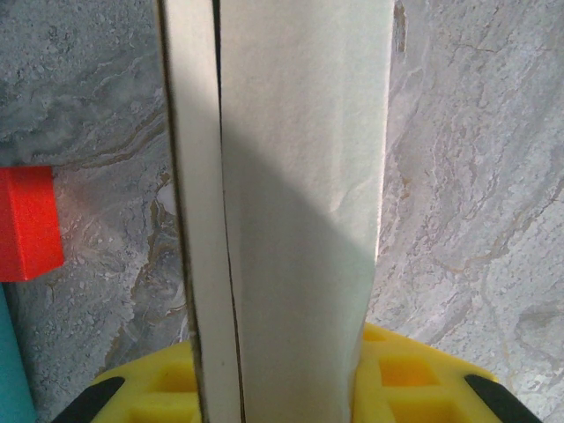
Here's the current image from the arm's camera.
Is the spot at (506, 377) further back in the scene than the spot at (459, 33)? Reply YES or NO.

YES

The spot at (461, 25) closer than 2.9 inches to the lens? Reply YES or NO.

NO

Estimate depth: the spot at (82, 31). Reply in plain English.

It's roughly 7 inches from the lens.

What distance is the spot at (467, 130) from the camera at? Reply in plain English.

The camera is 7 inches from the spot at (467, 130).

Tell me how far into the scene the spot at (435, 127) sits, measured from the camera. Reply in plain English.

7 inches.

